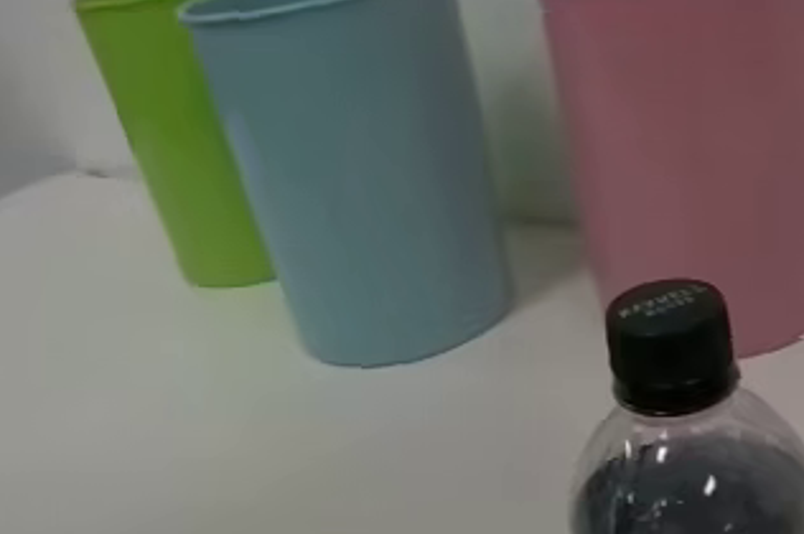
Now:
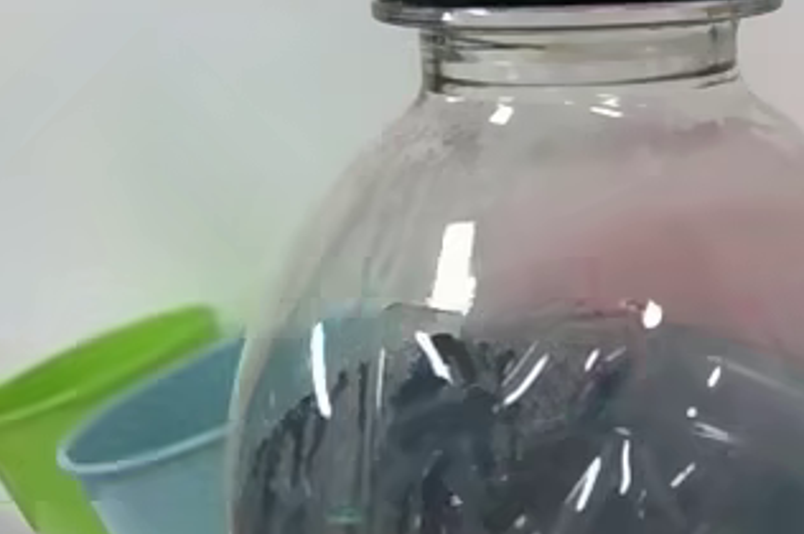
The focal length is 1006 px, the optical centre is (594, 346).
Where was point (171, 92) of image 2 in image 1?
out of view
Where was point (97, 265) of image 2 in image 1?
out of view
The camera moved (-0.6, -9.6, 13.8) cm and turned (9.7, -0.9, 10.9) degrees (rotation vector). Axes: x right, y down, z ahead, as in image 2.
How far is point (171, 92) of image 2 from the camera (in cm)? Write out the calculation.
Match in image 1: out of view, so can't triangulate
Depth: about 63.0 cm
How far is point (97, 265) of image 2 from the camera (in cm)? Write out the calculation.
Match in image 1: out of view, so can't triangulate
Depth: about 75.0 cm
